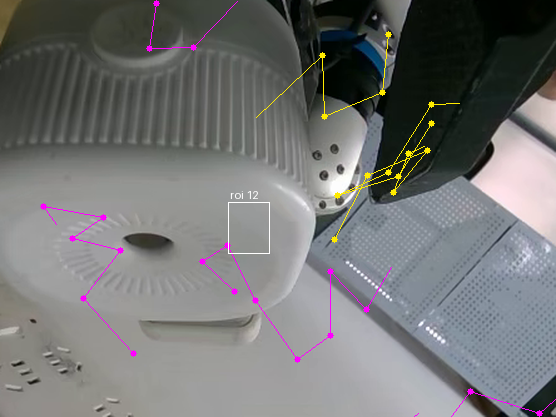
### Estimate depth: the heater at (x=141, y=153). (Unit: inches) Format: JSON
{"value_in": 2.6}

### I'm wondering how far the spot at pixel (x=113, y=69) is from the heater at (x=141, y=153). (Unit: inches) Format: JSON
{"value_in": 0.6}

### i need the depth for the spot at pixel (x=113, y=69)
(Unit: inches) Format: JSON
{"value_in": 2.8}

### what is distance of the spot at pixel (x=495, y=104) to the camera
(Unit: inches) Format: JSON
{"value_in": 2.6}

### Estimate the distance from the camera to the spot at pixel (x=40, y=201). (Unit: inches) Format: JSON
{"value_in": 2.7}

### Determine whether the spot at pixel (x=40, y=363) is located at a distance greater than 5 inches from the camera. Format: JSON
{"value": true}

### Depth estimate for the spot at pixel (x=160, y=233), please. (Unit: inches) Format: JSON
{"value_in": 3.1}

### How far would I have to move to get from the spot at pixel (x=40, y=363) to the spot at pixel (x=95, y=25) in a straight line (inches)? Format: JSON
{"value_in": 8.2}

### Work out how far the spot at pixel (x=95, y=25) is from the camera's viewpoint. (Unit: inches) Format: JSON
{"value_in": 2.9}

